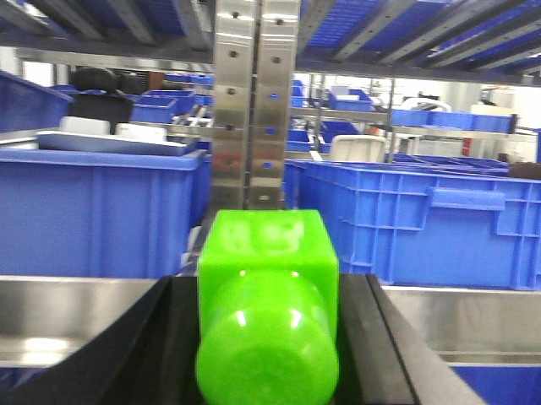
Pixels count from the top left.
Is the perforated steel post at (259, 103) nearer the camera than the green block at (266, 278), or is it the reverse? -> The green block
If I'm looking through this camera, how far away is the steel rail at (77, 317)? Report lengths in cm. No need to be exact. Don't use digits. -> Fifty-three centimetres
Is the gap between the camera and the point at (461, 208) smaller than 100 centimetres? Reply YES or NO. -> YES
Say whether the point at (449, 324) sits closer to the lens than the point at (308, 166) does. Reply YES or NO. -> YES
